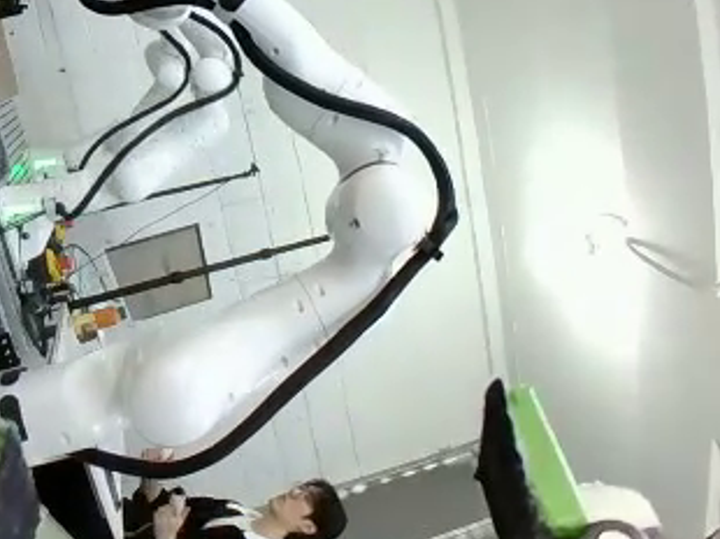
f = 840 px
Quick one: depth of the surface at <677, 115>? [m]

2.39

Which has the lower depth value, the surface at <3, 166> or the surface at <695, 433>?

surface at <3, 166>

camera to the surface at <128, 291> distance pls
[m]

2.65

